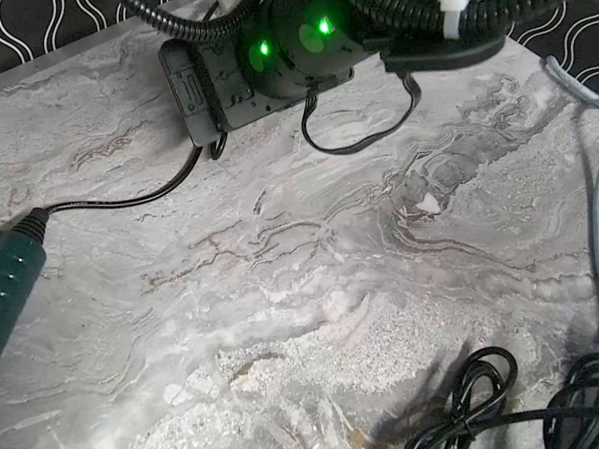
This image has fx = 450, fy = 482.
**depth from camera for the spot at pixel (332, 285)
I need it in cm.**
Depth: 32.3 centimeters.

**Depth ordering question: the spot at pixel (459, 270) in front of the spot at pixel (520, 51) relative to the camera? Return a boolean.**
true

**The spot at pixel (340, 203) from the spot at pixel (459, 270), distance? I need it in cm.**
Best guess: 10.2 centimeters.

